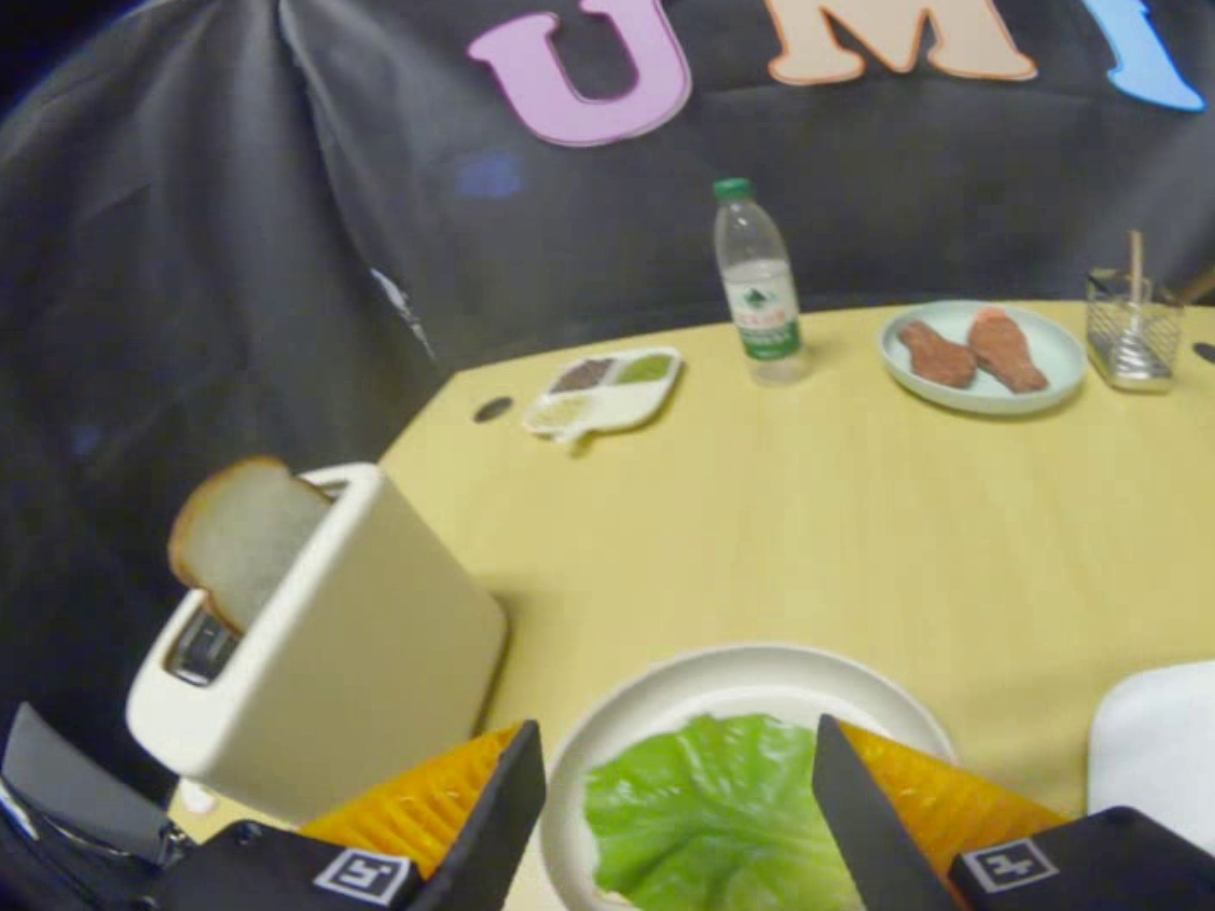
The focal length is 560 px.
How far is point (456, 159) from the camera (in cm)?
66.6
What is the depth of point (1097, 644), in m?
0.265
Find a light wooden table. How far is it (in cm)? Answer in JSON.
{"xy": [847, 546], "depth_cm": 37.5}
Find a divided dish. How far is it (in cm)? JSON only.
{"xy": [603, 391], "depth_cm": 59.1}
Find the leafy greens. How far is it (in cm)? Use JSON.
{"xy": [709, 818], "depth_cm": 22.2}
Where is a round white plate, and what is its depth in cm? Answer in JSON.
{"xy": [675, 698], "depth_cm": 29.3}
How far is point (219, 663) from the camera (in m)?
0.215
